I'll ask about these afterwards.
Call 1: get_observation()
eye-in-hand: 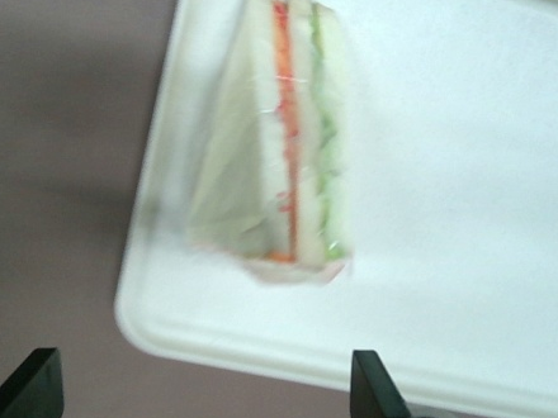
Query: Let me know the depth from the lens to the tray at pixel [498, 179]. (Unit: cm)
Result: approx. 31.2 cm
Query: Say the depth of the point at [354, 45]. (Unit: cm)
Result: approx. 27.5 cm
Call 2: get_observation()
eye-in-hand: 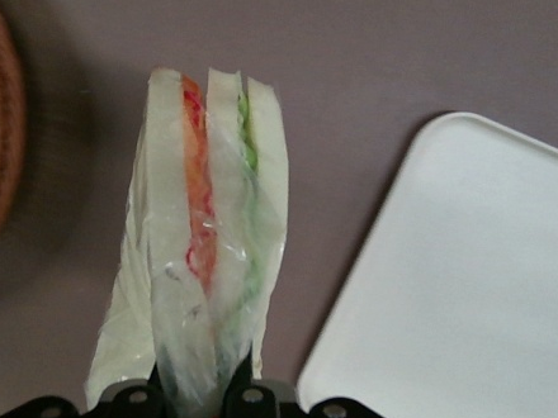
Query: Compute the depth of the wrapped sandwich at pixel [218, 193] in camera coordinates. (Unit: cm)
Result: approx. 15.3 cm
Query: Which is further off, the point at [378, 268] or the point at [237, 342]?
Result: the point at [378, 268]
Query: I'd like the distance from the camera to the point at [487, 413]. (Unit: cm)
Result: approx. 41.0 cm
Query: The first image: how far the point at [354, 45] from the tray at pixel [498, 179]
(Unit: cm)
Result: approx. 12.4 cm
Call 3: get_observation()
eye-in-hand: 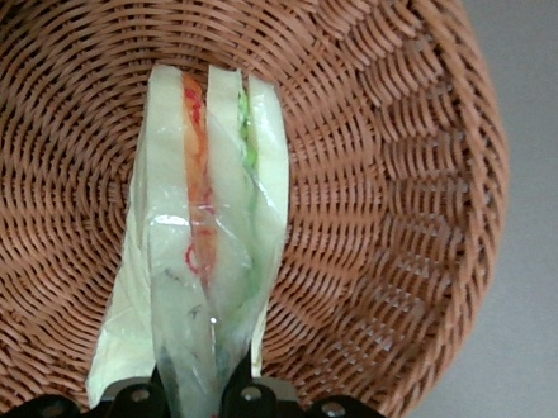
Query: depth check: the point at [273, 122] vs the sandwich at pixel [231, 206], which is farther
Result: the point at [273, 122]
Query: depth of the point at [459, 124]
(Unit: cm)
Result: approx. 20.6 cm
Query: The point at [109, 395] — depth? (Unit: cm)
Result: approx. 11.8 cm
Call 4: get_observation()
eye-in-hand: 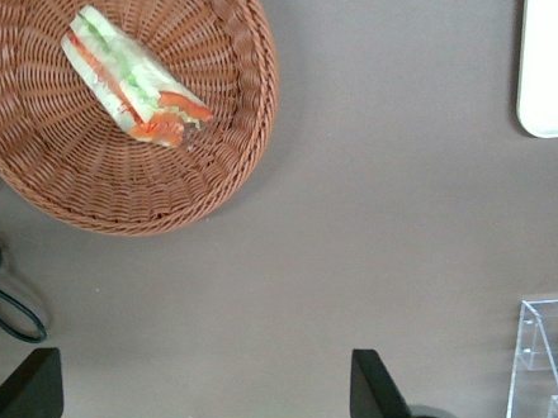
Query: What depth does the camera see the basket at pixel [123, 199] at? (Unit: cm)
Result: approx. 50.3 cm
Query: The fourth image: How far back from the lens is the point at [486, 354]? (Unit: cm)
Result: approx. 62.5 cm
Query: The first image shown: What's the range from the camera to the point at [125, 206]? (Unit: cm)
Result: approx. 29.0 cm
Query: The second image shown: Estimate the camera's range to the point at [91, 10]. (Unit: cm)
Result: approx. 33.7 cm
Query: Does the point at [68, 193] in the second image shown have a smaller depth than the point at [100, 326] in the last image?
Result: yes
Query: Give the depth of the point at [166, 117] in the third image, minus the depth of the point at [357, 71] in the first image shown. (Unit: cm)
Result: -10.3 cm
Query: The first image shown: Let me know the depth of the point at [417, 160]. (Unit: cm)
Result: approx. 30.1 cm
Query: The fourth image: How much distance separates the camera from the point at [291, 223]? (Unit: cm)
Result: approx. 54.8 cm
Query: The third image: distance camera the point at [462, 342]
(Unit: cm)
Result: approx. 22.8 cm
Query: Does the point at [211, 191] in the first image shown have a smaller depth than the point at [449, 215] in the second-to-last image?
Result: no
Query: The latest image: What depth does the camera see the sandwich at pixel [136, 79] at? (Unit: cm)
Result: approx. 38.2 cm
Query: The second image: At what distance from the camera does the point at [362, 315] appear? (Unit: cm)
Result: approx. 38.7 cm
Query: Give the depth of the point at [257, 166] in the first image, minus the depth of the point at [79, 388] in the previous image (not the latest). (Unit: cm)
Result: -5.1 cm
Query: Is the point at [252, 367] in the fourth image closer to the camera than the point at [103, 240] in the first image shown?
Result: no
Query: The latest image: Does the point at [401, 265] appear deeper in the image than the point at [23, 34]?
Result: yes
